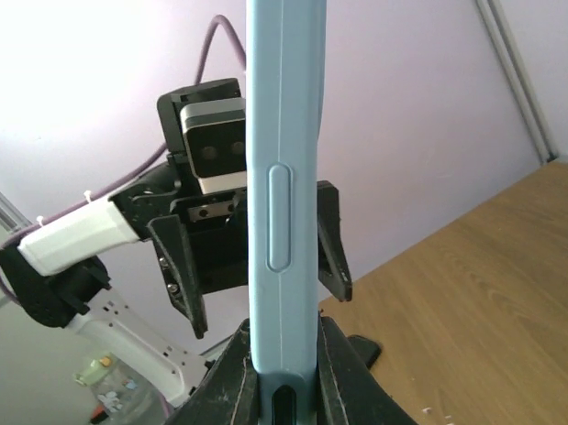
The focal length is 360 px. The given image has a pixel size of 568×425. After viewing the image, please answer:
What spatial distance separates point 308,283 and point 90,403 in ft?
3.711

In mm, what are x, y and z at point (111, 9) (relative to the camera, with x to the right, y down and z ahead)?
(-306, -360, 633)

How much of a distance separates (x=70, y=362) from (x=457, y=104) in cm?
109.5

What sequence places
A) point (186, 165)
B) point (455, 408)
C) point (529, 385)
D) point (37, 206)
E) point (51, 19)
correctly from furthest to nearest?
point (37, 206) > point (51, 19) > point (455, 408) > point (529, 385) > point (186, 165)

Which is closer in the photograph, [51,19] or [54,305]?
[54,305]

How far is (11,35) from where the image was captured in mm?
635

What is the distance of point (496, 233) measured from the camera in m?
0.642

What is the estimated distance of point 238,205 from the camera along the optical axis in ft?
0.792

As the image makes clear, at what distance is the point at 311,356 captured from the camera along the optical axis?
2.65 inches

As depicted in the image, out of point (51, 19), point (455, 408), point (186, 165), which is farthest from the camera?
point (51, 19)

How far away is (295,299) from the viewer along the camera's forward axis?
0.214ft

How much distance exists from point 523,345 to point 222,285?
0.409 m

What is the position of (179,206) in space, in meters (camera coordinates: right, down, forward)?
(-0.071, -0.004, 0.245)

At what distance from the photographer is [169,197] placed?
32.3cm

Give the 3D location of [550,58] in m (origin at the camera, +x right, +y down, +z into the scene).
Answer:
(0.469, -0.272, 0.623)

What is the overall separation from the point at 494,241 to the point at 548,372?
272 mm

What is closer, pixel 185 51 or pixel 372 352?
pixel 372 352

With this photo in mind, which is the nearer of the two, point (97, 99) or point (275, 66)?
point (275, 66)

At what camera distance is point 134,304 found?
2.756ft

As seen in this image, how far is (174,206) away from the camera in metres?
0.244

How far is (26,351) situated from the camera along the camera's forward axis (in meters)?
0.886

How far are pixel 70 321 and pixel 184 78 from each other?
46.1 centimetres

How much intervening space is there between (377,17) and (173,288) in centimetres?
65.5
